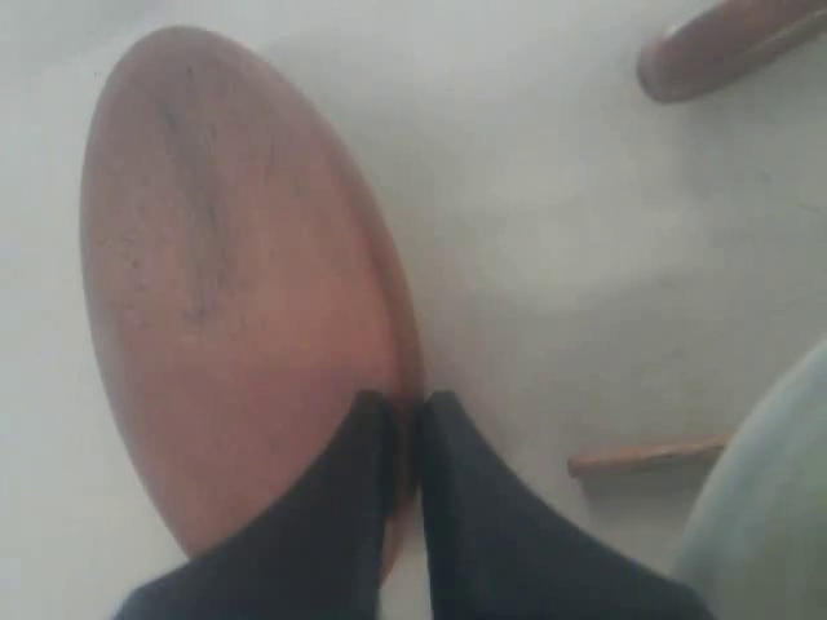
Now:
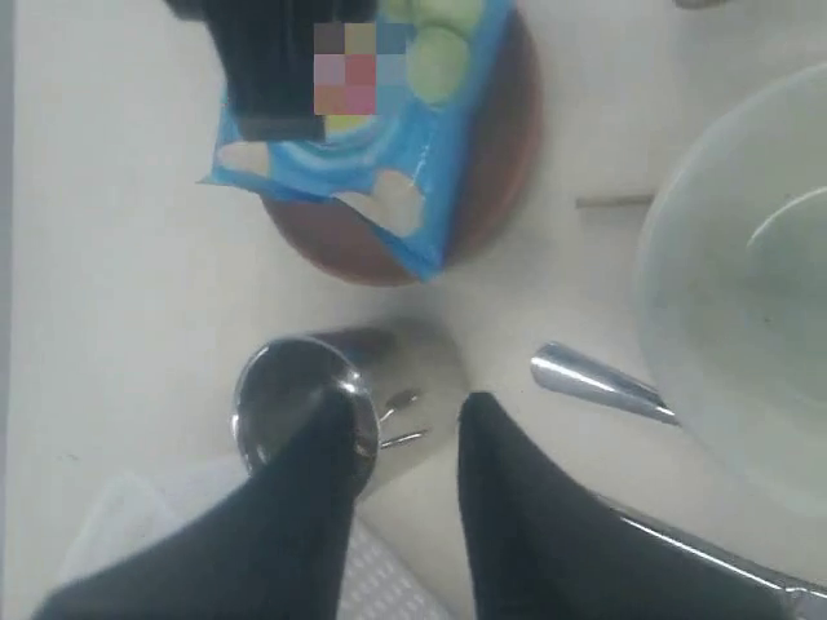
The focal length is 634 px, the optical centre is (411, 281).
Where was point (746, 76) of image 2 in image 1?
[822, 220]
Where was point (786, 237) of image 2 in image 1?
out of view
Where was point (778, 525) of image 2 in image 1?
out of view
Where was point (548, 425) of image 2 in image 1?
out of view
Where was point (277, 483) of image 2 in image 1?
on the gripper
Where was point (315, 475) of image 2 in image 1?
on the gripper
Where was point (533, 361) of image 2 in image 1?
out of view
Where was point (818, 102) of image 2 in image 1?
out of view
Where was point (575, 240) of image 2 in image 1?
hidden
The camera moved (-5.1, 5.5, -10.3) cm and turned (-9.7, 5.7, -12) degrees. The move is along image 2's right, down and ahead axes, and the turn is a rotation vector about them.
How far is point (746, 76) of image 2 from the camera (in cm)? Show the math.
Match in image 1: (822, 220)
Lens distortion: small
With the camera's turn undone = (822, 220) rotated by (9.7, -5.7, 12) degrees = (759, 195)
Shift in y = 195 - 76 = 119 px
Pixels from centre = 195 - 281 = -86 px
Depth = (focal length * move down - pixels from centre * move ahead) / shift = (634 * 5.5 - (-86) * (-10.3)) / 119 = (3487 - 885.8) / 119 = 2601.2 / 119 = 21.9 cm
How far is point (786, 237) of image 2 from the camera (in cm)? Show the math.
Match in image 1: out of view, so can't triangulate
Depth ≈ 22.1 cm
